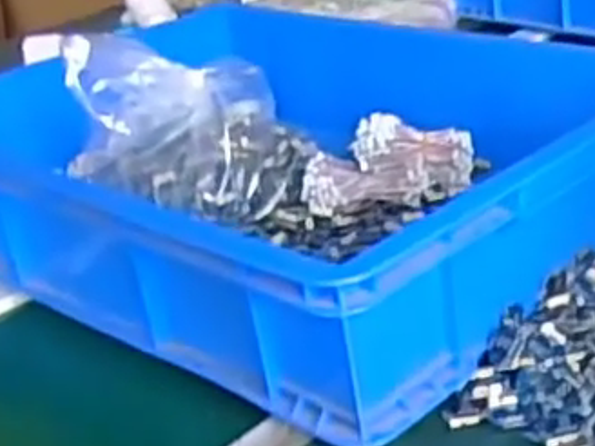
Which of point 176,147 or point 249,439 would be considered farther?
point 176,147

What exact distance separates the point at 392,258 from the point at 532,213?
121 millimetres

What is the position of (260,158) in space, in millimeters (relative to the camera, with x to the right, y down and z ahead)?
(-30, -54, 887)

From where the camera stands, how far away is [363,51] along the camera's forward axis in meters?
1.123

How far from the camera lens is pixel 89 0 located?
2.429 meters

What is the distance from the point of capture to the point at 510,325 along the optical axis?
67.5cm

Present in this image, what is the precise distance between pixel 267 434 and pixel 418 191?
12.75 inches

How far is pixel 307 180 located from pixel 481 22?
2.015 ft

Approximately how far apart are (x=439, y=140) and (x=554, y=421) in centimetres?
34.4

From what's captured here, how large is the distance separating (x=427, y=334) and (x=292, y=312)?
0.087 meters

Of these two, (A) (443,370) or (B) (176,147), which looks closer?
(A) (443,370)

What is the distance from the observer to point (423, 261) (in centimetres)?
59.4

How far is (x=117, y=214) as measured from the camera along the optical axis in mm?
692

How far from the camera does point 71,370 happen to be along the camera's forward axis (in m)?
0.888

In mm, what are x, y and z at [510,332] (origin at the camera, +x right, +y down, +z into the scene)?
(137, 71, 668)

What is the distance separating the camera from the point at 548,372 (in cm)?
63.8

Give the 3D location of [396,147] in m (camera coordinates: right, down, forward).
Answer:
(0.083, -0.063, 0.878)

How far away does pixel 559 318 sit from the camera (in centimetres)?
68.1

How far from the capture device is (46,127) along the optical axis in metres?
0.990

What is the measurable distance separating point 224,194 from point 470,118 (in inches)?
10.17
